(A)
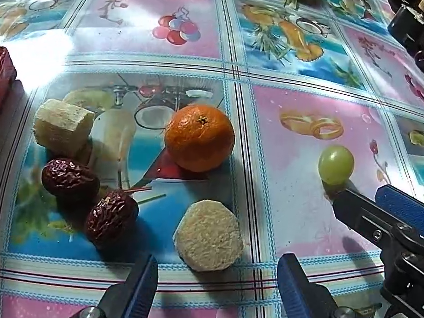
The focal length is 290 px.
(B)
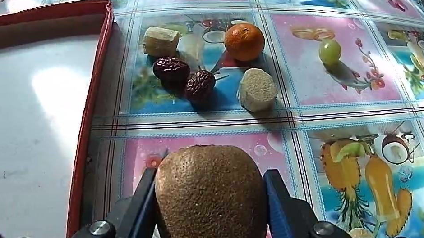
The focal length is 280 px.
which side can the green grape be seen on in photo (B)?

Right.

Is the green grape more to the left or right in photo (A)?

Right.

